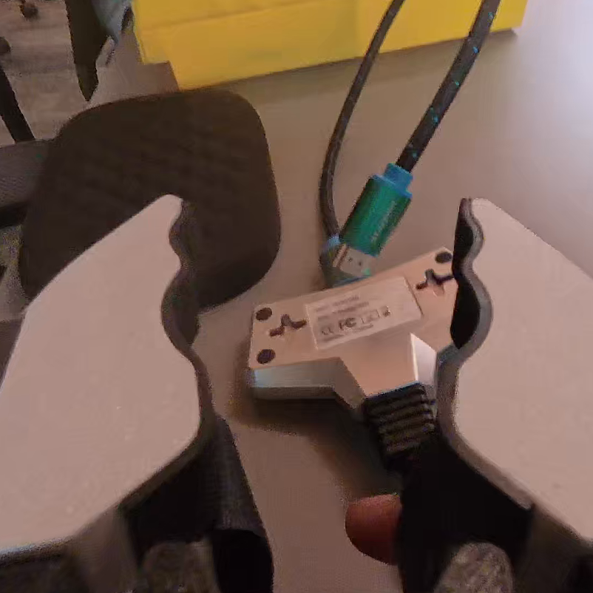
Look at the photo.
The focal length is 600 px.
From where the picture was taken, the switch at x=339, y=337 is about 22.5 centimetres away.
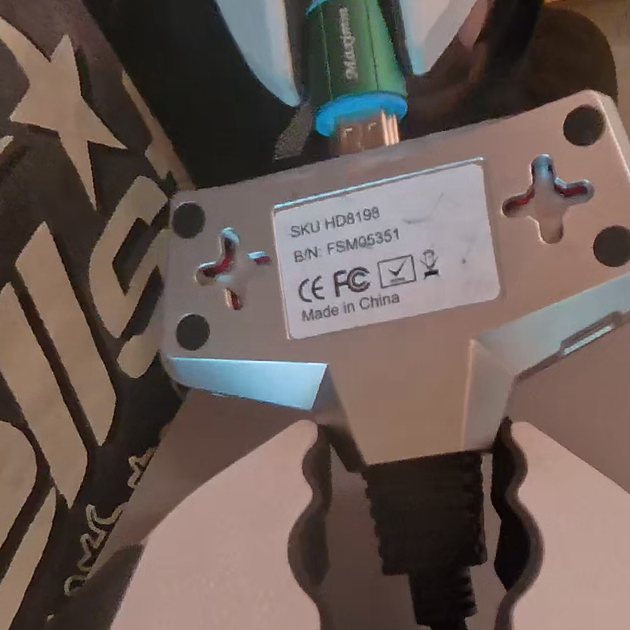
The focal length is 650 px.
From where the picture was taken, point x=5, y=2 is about 25.6 centimetres away.
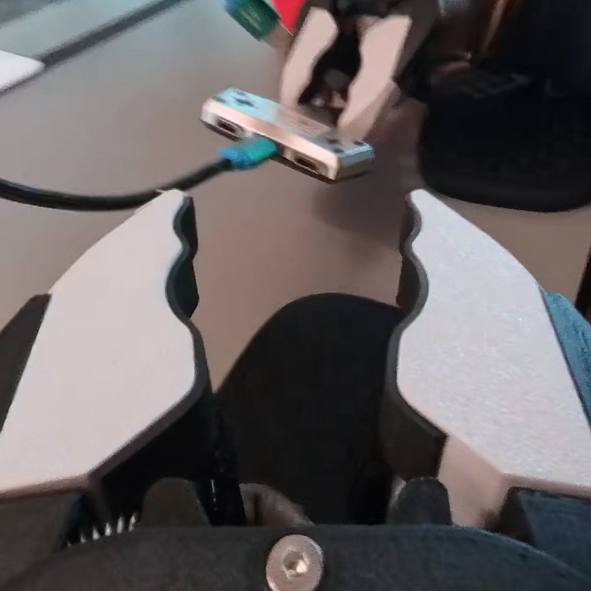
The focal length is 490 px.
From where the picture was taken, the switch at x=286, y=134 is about 24.8 centimetres away.
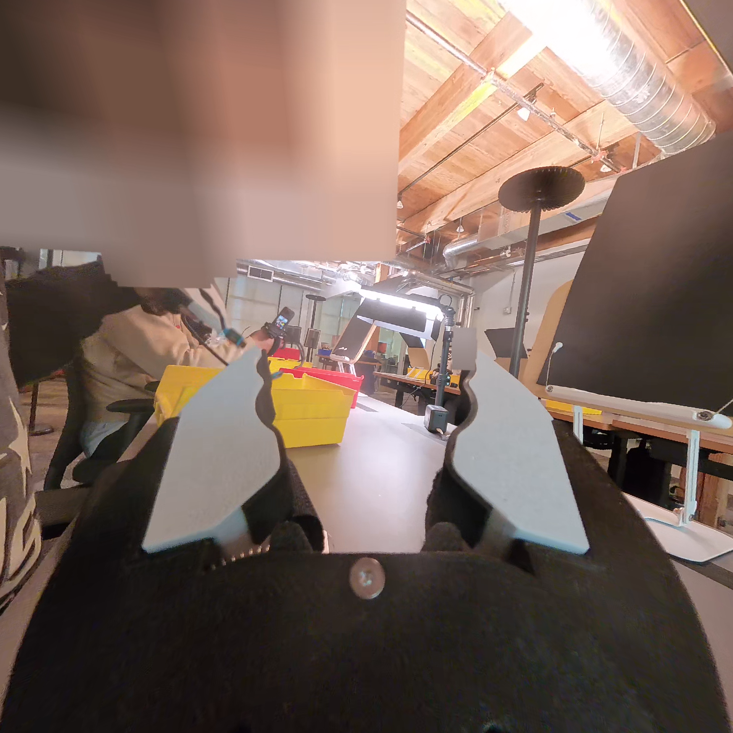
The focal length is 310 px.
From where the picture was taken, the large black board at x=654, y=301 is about 44.9 centimetres away.
